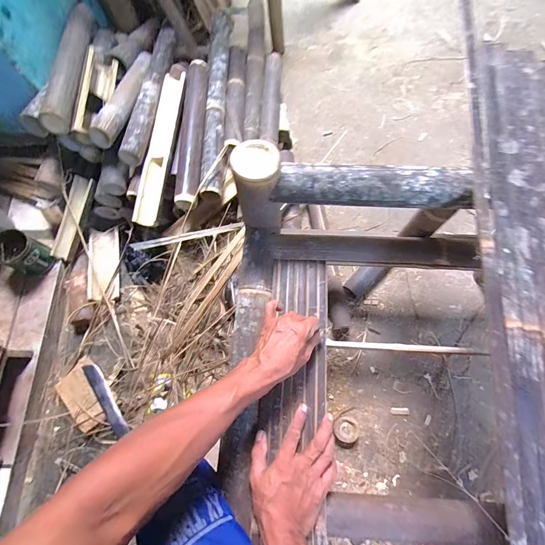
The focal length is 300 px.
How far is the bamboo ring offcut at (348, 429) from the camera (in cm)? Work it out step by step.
Edge pixels: (346, 415), (346, 446)
Real size ~ 8.2 cm
Apparent size = 446 - 415 = 31 px
Depth = focal length * real size / apparent size = 300 * 8.2 / 31 = 79.4 cm
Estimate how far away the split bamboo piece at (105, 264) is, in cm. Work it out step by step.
Edge pixels: (98, 231), (98, 302)
Real size ~ 21.7 cm
Apparent size = 302 - 231 = 71 px
Depth = focal length * real size / apparent size = 300 * 21.7 / 71 = 91.7 cm
